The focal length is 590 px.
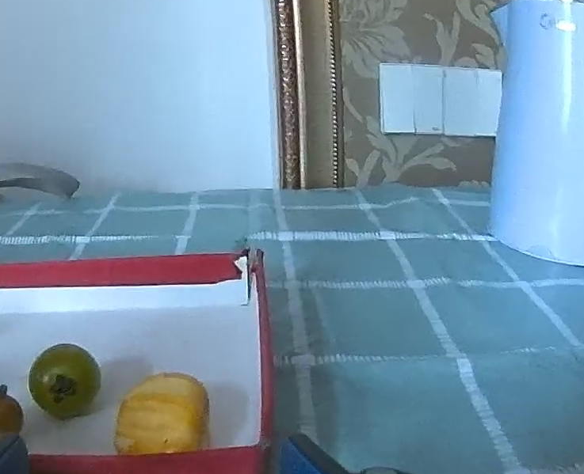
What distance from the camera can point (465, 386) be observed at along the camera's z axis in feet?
0.978

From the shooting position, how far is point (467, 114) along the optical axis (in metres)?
0.756

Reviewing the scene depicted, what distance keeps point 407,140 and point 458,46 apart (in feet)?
0.478

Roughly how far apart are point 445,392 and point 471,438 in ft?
0.129

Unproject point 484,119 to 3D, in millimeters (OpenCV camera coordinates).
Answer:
(263, -159, 759)

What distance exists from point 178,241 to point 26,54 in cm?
45.8

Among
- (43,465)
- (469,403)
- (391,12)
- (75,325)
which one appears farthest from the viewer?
(391,12)

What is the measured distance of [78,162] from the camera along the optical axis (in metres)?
0.810

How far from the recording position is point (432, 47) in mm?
727

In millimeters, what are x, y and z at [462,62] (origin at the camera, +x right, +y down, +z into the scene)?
(231, -230, 736)

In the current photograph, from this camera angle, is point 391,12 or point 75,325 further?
point 391,12

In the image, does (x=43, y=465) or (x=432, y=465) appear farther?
(x=432, y=465)

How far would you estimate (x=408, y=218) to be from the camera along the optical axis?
575 mm

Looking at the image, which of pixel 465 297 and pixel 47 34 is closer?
pixel 465 297

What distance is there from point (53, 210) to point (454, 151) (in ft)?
1.675

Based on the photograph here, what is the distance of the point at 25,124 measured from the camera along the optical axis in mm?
786

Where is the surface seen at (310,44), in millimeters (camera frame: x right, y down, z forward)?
(30, -236, 705)

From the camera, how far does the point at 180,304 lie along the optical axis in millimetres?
370

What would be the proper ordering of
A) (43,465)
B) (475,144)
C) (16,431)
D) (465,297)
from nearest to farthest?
(43,465) < (16,431) < (465,297) < (475,144)

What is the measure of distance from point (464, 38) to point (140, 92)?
0.448m

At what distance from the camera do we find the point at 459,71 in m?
0.738

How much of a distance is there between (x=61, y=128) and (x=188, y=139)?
0.603 ft

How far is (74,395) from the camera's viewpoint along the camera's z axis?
0.826 feet
